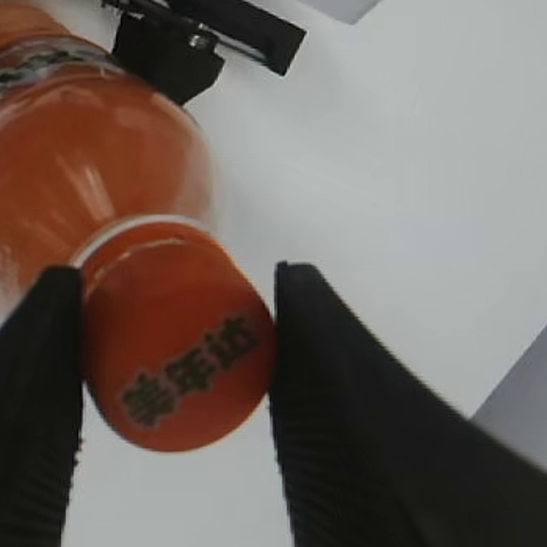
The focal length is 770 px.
(1) How much should the hand move up or down, in its own frame, to line up with the bottle seen at 69,165? I need it in mm.
Solution: 14 mm up
(2) Is the bottle seen at 69,165 left or right of the gripper, and by how much? I need it in mm.
Solution: 20 mm left
(3) How far is the cap seen at 176,359 displaced sideways from the gripper fingers? I need it in mm.
Solution: 1 mm left
(4) Would the hand remain short of the bottle seen at 69,165 following a 20 mm forward move along its axis? Answer yes or no.
Solution: Yes
